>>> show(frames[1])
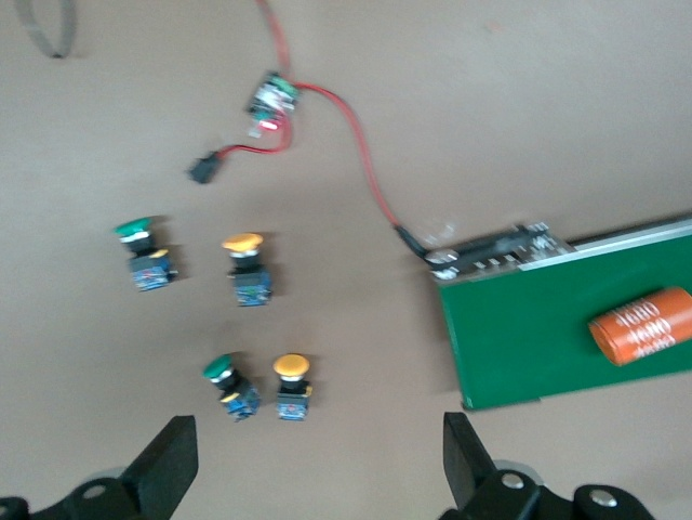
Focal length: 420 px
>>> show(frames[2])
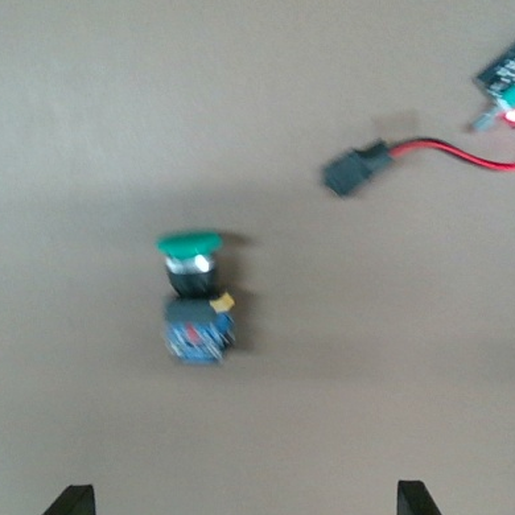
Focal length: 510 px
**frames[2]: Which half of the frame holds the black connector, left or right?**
right

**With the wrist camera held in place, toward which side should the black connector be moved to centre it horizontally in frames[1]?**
right

